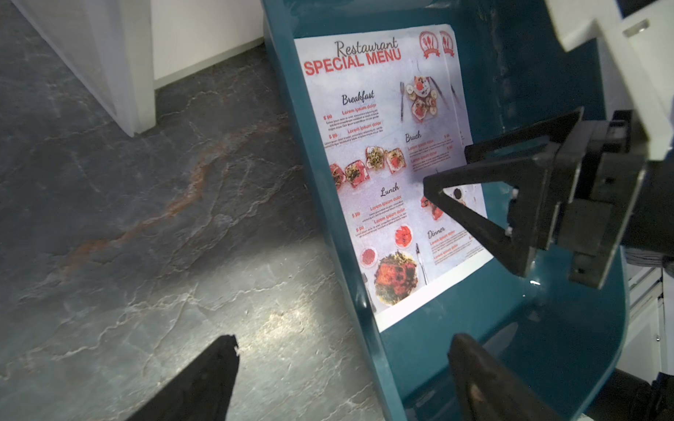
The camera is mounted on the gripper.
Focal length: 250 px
For this image, determine the depth of pixel (x=294, y=319). [millimetres] Tell me briefly.

About 175 mm from the camera.

For this image, determine the depth of pixel (x=473, y=83). [millimetres] Tell me briefly.

About 225 mm from the camera.

For this image, determine the depth of pixel (x=390, y=295). [millimetres] Tell me briefly.

About 201 mm from the camera.

